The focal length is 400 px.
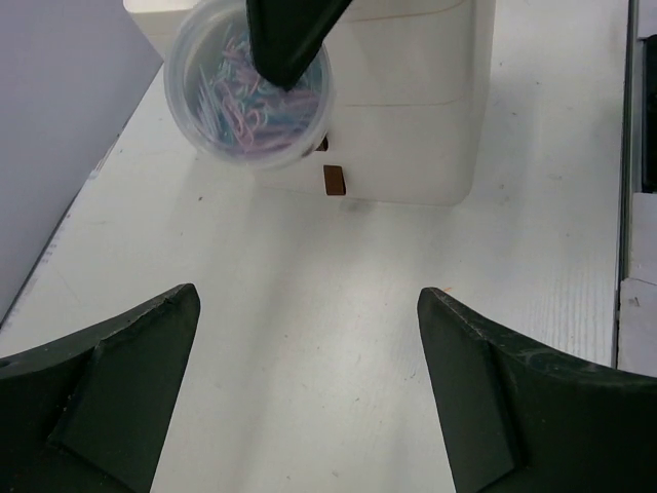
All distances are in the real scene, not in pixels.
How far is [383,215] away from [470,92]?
0.174 meters

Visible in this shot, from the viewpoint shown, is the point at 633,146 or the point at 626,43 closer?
the point at 633,146

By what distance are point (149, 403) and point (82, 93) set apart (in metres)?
0.688

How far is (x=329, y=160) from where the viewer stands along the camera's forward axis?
1.370 feet

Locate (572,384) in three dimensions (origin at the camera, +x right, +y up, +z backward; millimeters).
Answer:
(38, -20, -60)

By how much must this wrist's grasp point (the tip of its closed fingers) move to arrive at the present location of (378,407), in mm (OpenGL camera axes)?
(59, -128, -222)

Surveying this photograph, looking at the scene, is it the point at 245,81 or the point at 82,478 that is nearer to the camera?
the point at 82,478

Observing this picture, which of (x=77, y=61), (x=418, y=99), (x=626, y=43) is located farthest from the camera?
(x=77, y=61)

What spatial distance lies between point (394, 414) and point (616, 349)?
19.6 cm

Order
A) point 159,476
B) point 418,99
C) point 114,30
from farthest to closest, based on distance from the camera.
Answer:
1. point 114,30
2. point 159,476
3. point 418,99

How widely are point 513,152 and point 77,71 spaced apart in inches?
25.41

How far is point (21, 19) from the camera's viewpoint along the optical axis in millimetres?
544

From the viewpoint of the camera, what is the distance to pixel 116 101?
695mm

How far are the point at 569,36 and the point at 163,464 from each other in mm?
671

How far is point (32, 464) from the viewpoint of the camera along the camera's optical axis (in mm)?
69

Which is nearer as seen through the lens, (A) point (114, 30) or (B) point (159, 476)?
(B) point (159, 476)

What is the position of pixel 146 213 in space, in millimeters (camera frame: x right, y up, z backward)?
(-247, 53, -569)

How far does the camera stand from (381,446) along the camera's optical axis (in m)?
0.356

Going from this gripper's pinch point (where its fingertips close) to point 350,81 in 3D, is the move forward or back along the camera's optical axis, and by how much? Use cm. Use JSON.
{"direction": "forward", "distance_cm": 16.2}

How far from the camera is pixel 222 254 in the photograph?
1.634 ft

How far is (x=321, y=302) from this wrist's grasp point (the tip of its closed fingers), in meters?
0.286

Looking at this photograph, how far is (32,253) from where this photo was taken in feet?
1.983

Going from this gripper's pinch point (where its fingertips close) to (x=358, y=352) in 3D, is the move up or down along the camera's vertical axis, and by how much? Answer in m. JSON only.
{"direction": "down", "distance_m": 0.084}

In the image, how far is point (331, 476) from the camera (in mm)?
357

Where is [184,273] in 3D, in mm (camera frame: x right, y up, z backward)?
(-170, -29, -502)

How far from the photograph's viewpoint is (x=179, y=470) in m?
0.398

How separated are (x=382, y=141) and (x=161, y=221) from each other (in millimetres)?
336
